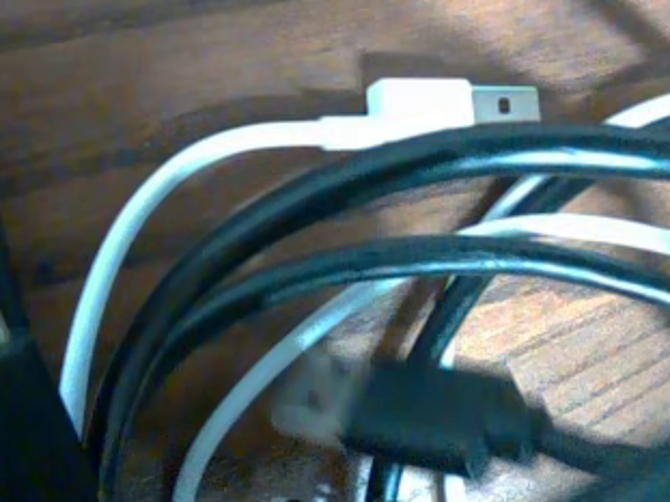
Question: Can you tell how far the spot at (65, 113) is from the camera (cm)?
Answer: Depth: 8.4 cm.

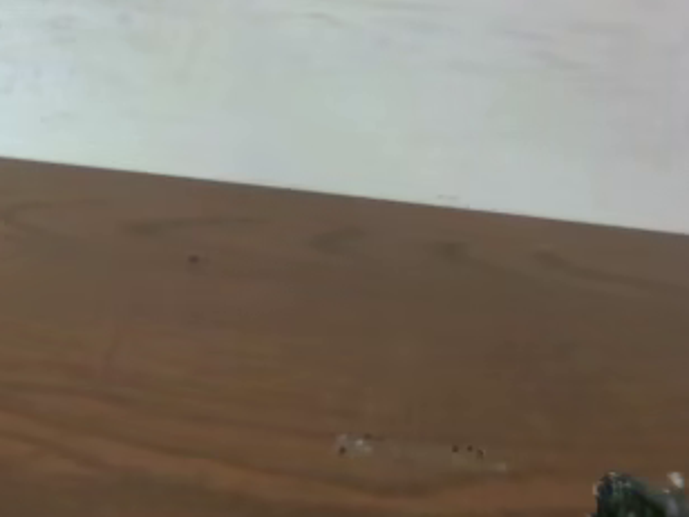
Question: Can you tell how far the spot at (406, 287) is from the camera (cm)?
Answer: Depth: 49.8 cm.

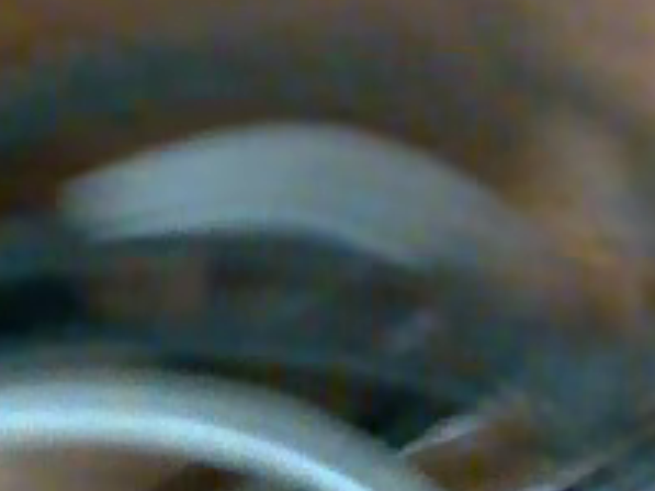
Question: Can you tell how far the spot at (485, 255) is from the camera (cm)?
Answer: Depth: 10.4 cm.

